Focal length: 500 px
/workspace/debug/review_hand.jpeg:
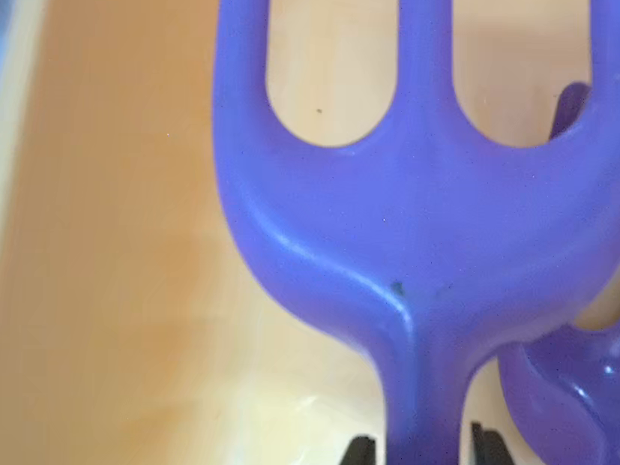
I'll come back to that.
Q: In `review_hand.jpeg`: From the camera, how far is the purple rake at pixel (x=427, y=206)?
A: roughly 74 millimeters
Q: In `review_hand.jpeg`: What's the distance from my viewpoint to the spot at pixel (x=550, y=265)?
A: roughly 71 millimeters
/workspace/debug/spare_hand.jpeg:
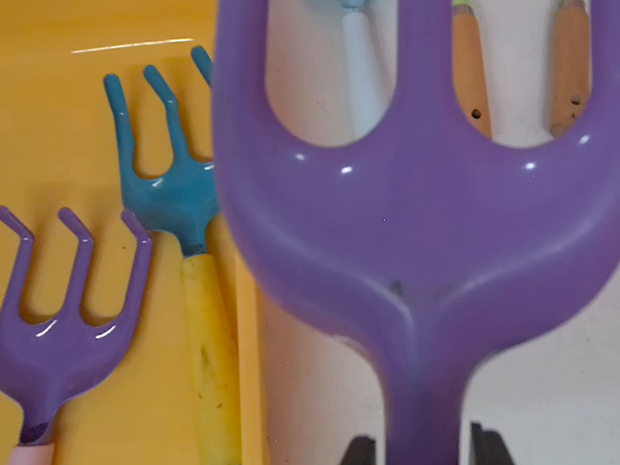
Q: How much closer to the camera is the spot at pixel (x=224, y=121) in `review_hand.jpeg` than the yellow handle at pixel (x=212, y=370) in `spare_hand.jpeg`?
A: 192 millimeters
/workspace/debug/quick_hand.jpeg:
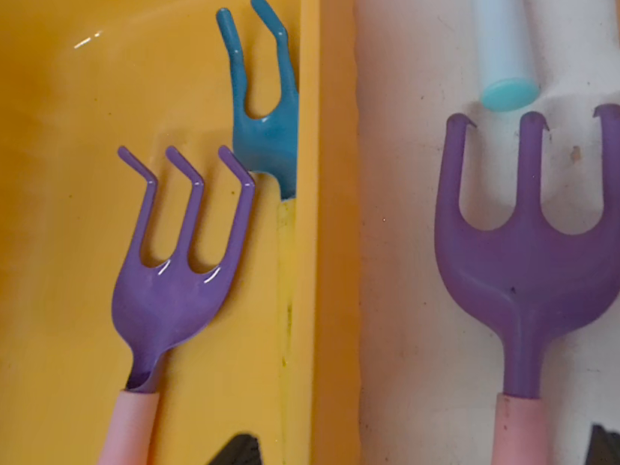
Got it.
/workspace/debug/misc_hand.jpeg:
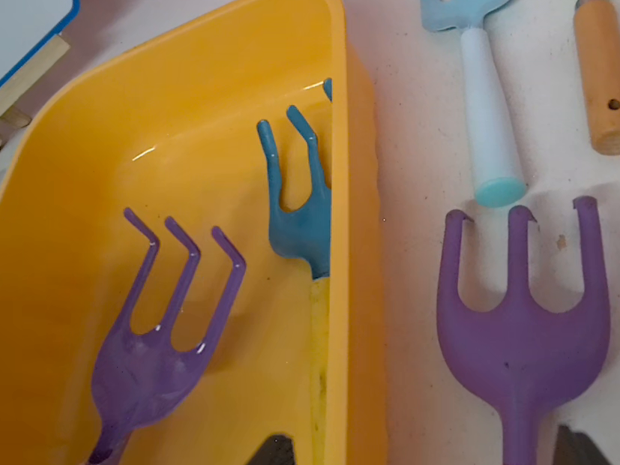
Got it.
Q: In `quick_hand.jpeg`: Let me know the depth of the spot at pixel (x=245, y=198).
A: roughly 267 millimeters
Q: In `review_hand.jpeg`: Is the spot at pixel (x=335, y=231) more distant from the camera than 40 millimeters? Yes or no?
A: yes
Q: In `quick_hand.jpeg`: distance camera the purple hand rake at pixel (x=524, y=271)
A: roughly 169 millimeters
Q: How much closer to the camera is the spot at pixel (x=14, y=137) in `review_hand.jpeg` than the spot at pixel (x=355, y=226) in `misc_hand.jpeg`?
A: 104 millimeters
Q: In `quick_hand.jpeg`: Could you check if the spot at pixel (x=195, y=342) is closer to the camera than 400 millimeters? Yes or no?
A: yes
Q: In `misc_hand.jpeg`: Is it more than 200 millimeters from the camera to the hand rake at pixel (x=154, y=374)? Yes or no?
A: yes
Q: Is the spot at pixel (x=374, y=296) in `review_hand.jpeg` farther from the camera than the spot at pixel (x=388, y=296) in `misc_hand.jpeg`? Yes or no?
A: no
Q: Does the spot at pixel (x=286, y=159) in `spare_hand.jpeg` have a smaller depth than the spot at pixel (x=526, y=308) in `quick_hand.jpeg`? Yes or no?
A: yes
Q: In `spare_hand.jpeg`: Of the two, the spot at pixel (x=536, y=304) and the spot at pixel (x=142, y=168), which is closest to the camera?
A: the spot at pixel (x=536, y=304)
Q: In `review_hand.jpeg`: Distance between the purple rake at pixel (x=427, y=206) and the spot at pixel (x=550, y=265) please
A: roughly 20 millimeters
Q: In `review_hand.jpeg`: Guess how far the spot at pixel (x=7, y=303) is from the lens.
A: roughly 124 millimeters
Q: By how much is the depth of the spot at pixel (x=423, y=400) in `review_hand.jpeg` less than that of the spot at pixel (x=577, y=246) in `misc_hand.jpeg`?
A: 142 millimeters
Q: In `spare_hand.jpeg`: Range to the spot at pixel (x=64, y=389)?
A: roughly 302 millimeters
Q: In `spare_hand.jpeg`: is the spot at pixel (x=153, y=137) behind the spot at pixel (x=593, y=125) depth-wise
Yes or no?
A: yes
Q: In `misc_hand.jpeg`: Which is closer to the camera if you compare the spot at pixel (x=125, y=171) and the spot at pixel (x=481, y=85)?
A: the spot at pixel (x=481, y=85)
